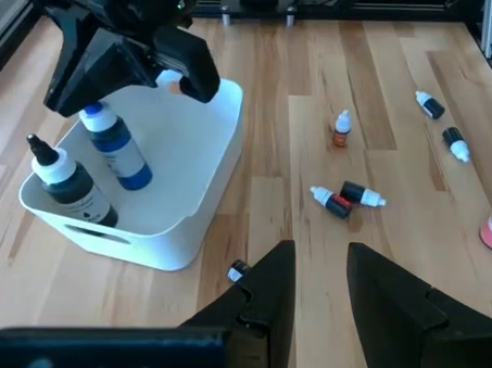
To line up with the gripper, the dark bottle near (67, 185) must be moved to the right in this image.
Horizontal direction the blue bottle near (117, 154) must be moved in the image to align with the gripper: right.
